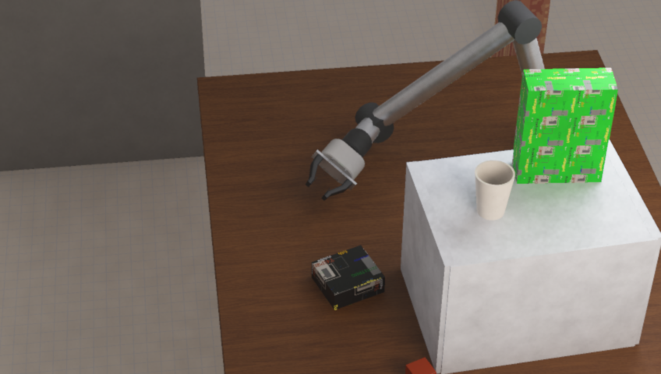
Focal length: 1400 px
The box at pixel (563, 125) is how far from the camera? No need to be exact. Reply in plain English. Estimated at 2.4 m.
Is the spot at (580, 191) less than 3 m away from where the picture was taken? Reply YES or NO. YES
I'm trying to figure out if the cup at pixel (493, 188) or the spot at (339, 140) is closer to the camera. Which? Reply in plain English. Should be the cup at pixel (493, 188).
Find the distance between the spot at (515, 75) and the camera. No need to be exact. Reply in plain English. It's roughly 3.1 m from the lens.
Please tell me the depth of the spot at (605, 320) as seen from the camera. No need to be exact. Reply in plain English. Depth: 2.5 m.
